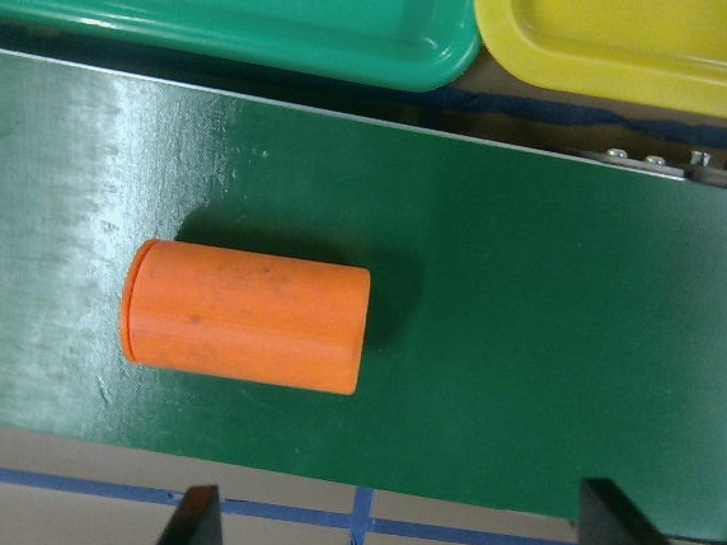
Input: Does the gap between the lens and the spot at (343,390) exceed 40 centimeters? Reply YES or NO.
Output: NO
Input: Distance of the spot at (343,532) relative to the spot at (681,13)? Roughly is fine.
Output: 32 centimeters
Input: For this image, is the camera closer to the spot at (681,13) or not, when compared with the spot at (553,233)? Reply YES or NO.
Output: NO
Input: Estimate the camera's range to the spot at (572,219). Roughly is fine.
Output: 22 centimeters
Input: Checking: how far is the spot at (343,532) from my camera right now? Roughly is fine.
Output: 34 centimeters
